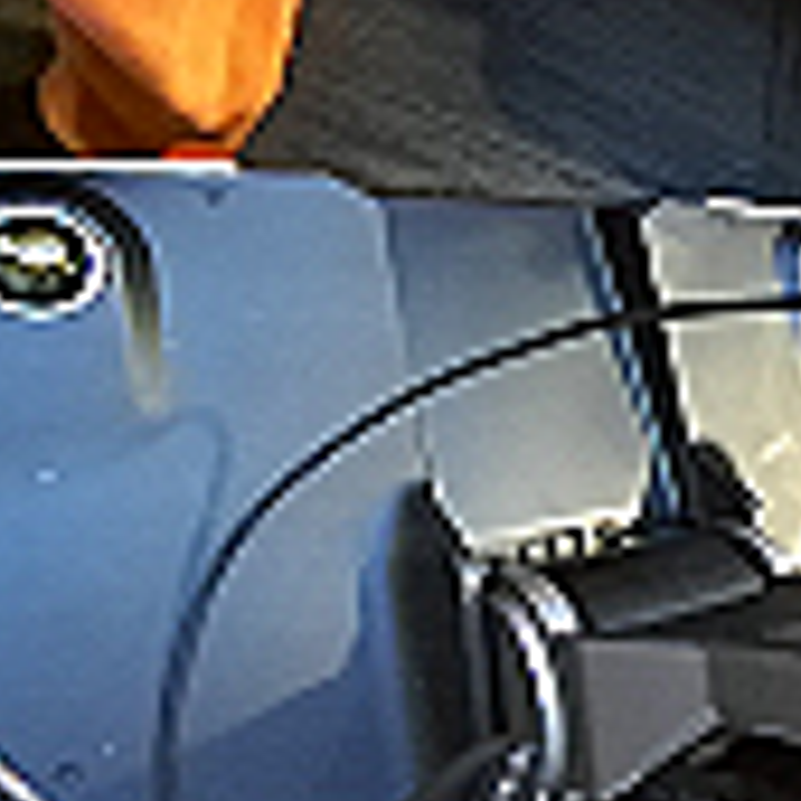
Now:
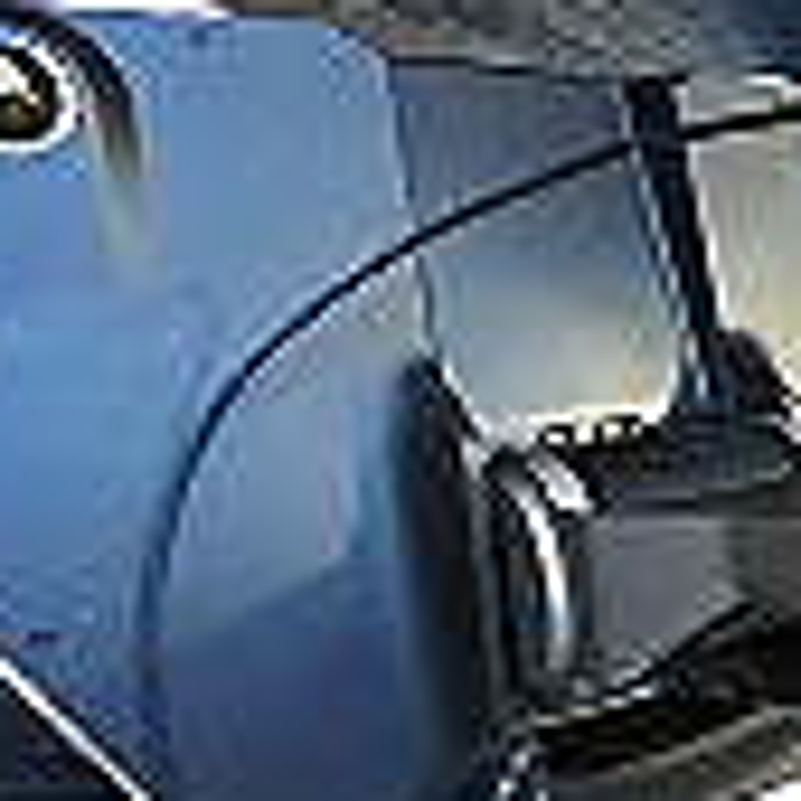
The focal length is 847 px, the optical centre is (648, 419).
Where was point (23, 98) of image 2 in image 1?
[61, 268]
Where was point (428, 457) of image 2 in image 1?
[421, 572]
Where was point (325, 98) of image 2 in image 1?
[327, 245]
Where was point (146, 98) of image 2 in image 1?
[164, 254]
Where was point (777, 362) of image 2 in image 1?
[739, 467]
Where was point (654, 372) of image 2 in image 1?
[629, 481]
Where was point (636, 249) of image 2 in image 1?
[608, 366]
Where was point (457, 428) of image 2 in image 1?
[448, 547]
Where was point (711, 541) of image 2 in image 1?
[694, 670]
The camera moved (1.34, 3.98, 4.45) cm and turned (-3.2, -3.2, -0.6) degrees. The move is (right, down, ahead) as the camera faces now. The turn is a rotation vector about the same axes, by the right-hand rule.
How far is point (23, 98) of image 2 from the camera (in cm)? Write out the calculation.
Match in image 1: (61, 268)
Lens distortion: small
With the camera's turn undone = (61, 268) rotated by (3.2, 3.2, 0.6) degrees = (124, 219)
Parallax in y = 219 - 98 = 121 px
Pixels from centre = 219 - 419 = -200 px
Depth = (focal length * move down - pixels from centre * move ahead) / parallax = (847 * 3.98 - (-200) * 4.45) / 121 = (3371.06 - (-890)) / 121 = 4261.06 / 121 = 35.2 cm
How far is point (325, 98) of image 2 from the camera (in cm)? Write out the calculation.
Match in image 1: (327, 245)
Lens distortion: small
With the camera's turn undone = (327, 245) rotated by (3.2, 3.2, 0.6) degrees = (378, 196)
Parallax in y = 196 - 98 = 98 px
Pixels from centre = 196 - 419 = -223 px
Depth = (focal length * move down - pixels from centre * move ahead) / parallax = (847 * 3.98 - (-223) * 4.45) / 98 = (3371.06 - (-992.35)) / 98 = 4363.41 / 98 = 44.5 cm
